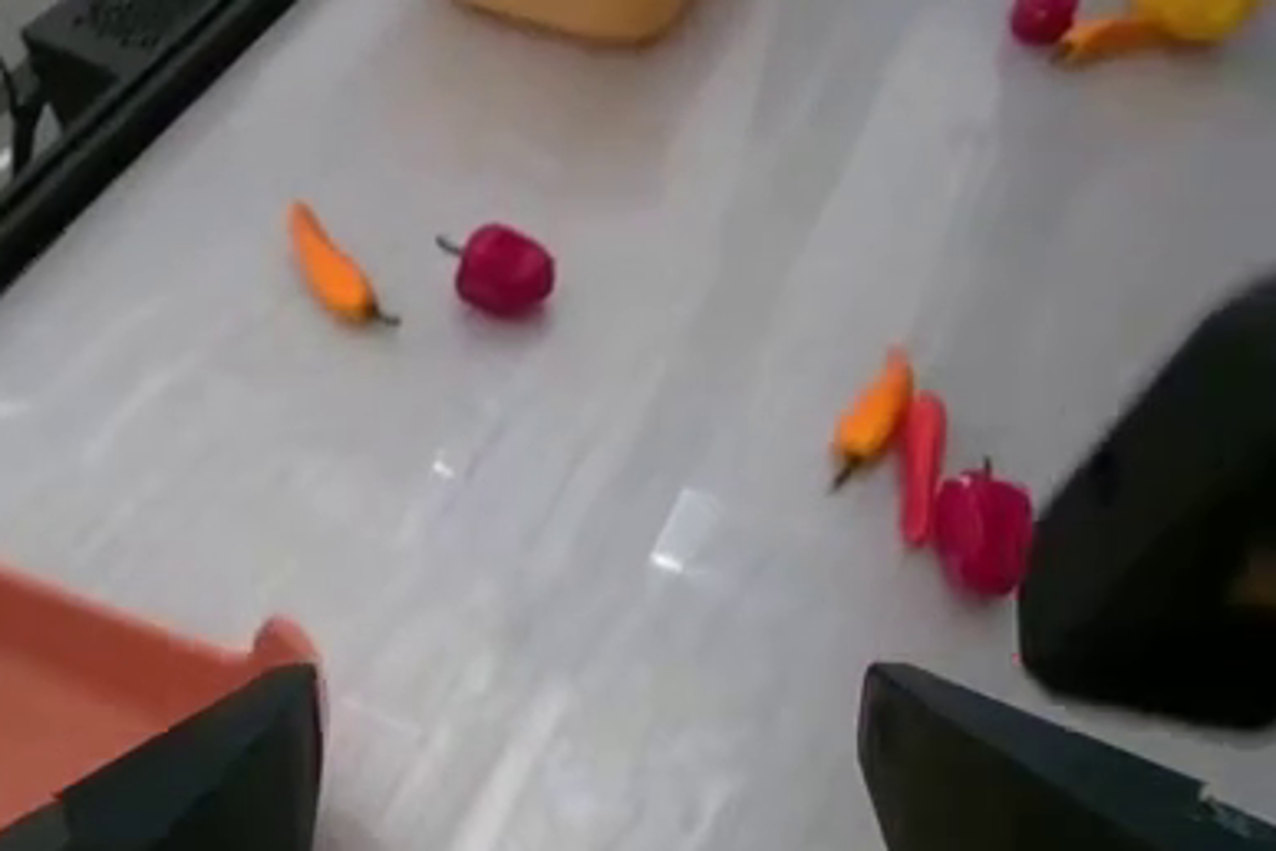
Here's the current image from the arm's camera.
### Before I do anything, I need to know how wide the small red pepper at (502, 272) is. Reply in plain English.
I'd estimate 34 mm.

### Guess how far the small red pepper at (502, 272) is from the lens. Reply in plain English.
It's about 383 mm away.

